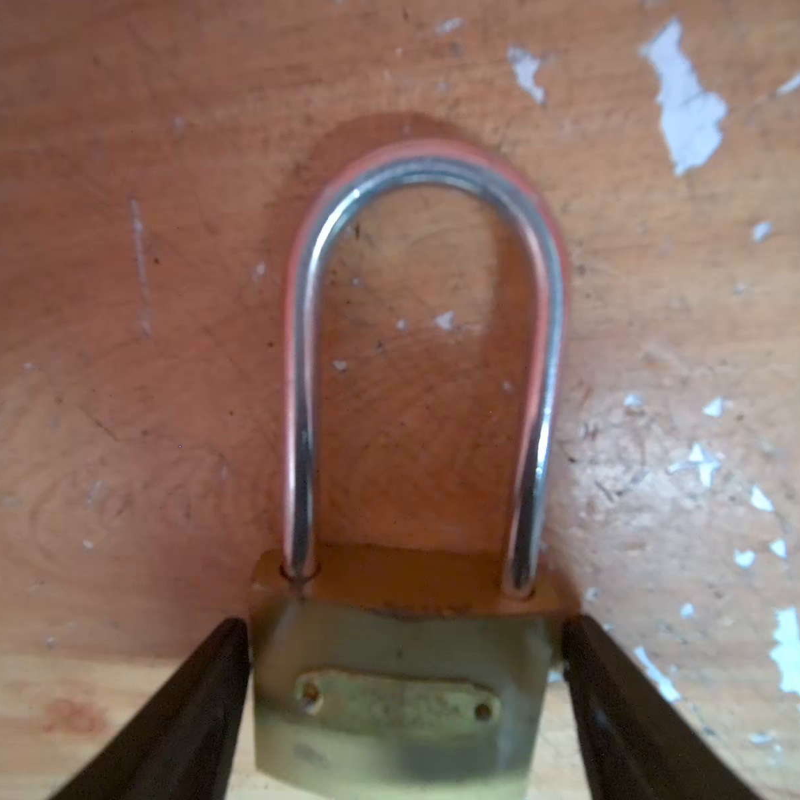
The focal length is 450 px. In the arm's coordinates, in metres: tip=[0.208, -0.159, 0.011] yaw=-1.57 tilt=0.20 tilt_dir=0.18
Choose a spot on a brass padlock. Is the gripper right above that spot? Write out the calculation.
Brass padlock: pixel (407, 645)
Going straight down, the gripper lands at: (398, 643)
Offset right in the image: about 0.002 m
Offset up in the image: about 0.012 m
Image right, in the arm's axes = (cos(yaw), sin(yaw)) = (cos(-1.57), sin(-1.57)) = (0.001, -1.000)
Image up, in the arm's axes = (-sin(yaw), cos(yaw)) = (1.000, 0.001)
Move = offset right * image right + offset up * image up = 0.002 * (0.001, -1.000) + 0.012 * (1.000, 0.001) = (0.012, -0.002) m
New position = tip + move = (0.208, -0.159) + (0.012, -0.002) = (0.220, -0.161) m
Distance to move = sqrt(0.012^2 + (-0.002)^2) = 0.012 m
Lined up (within 0.02 m)? 0.012 < 0.02, so yes
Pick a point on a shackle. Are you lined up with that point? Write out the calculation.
Shackle: pixel (421, 162)
Going straight down, the gripper lands at: (398, 643)
Offset right in the image: about 0.003 m
Offset up in the image: about 0.087 m
Image right, in the arm's axes = (cos(yaw), sin(yaw)) = (cos(-1.57), sin(-1.57)) = (0.001, -1.000)
Image up, in the arm's axes = (-sin(yaw), cos(yaw)) = (1.000, 0.001)
Move = offset right * image right + offset up * image up = 0.003 * (0.001, -1.000) + 0.087 * (1.000, 0.001) = (0.087, -0.003) m
New position = tip + move = (0.208, -0.159) + (0.087, -0.003) = (0.295, -0.162) m
Distance to move = sqrt(0.087^2 + (-0.003)^2) = 0.087 m
Lined up (within 0.02 m)? 0.087 >= 0.02, so no
